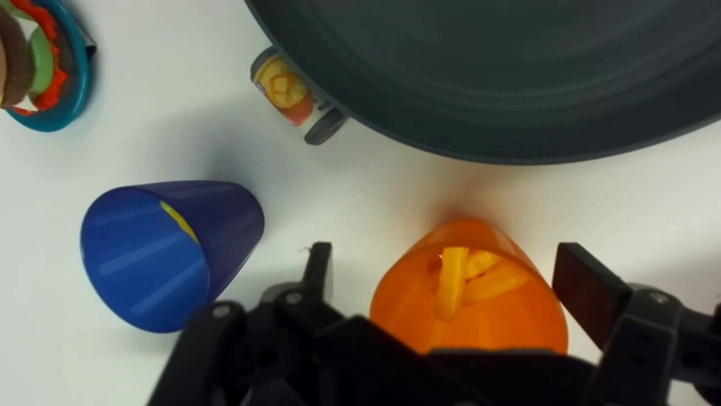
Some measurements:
Q1. For this image, is the small can @ (x=293, y=95) less than 10 centimeters away from the camera?
A1. no

Q2. Say which is more distant from the camera: the yellow sticks @ (x=452, y=276) or pixel (x=169, y=137).
A2. pixel (x=169, y=137)

Q3. Tell me how far into the scene the blue cup @ (x=230, y=217) sits, measured from the camera. Use centimetres.
A3. approx. 22.8 centimeters

Q4. Is pixel (x=679, y=294) farther from the camera than pixel (x=497, y=72), or is it the other way around?
A4. pixel (x=679, y=294)

